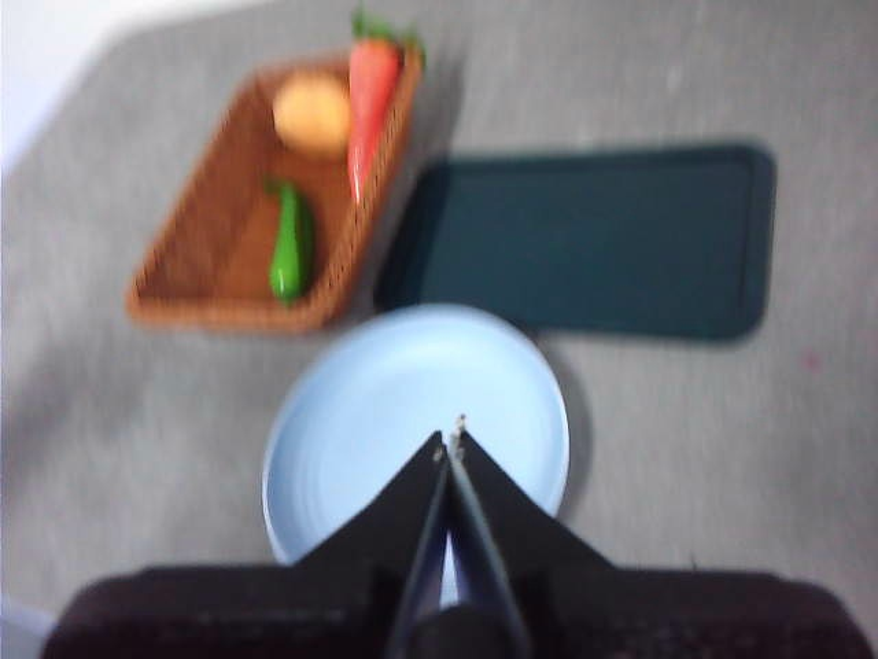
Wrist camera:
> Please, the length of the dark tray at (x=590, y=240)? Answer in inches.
About 10.5 inches.
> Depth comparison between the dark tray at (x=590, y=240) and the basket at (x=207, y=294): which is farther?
The basket.
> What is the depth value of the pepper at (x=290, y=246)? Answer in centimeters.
About 47.6 centimeters.
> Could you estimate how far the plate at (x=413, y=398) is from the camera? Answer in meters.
About 0.422 meters.
